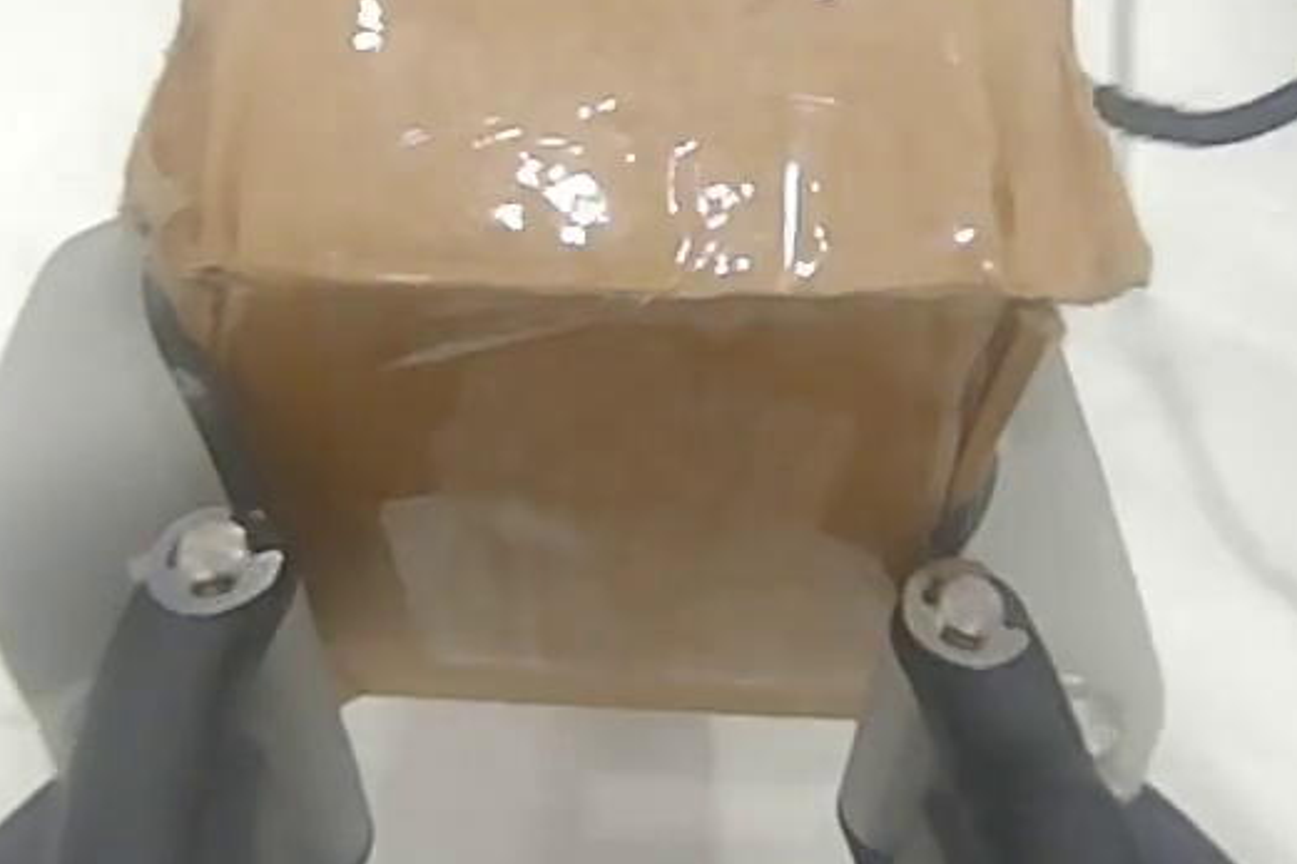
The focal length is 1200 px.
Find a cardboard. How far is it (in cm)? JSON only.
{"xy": [626, 180], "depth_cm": 9.2}
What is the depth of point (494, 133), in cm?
9.4
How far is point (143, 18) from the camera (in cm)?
30.8
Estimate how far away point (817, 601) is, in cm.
11.8
